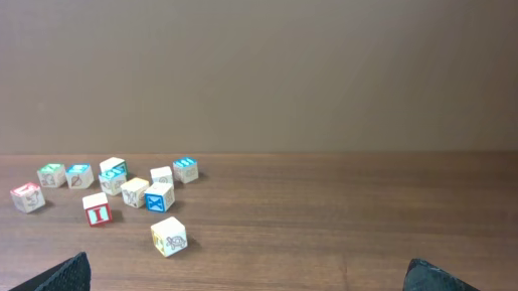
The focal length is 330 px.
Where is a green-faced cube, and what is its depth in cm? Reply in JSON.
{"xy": [52, 178], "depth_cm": 53.3}
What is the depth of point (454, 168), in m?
0.552
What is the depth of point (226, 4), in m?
0.540
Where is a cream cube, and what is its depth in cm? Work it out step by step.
Pixel: (135, 186)
Edge pixels: (129, 204), (137, 178)
Size in pixels = √((137 - 129)² + (204 - 178)²) = 27 px
True size ≈ 3.9 cm
Distance = focal length × true size / size in pixels = 330 × 3.9 / 27 = 47.7 cm
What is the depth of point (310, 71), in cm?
57.8
